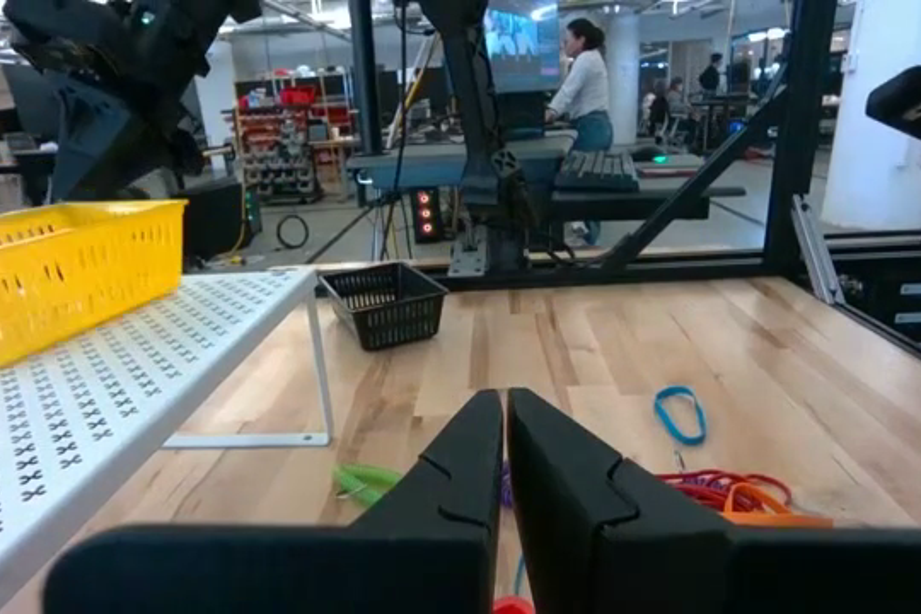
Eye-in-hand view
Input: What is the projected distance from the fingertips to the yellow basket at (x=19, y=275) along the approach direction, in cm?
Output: 16.1 cm.
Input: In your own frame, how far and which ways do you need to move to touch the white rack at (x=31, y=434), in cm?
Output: 17.0 cm to the left, 5.8 cm down, 8.1 cm forward.
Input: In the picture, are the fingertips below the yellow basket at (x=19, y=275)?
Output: Yes.
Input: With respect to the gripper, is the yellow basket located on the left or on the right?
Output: Left.
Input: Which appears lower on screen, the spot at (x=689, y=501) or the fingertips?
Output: The spot at (x=689, y=501).
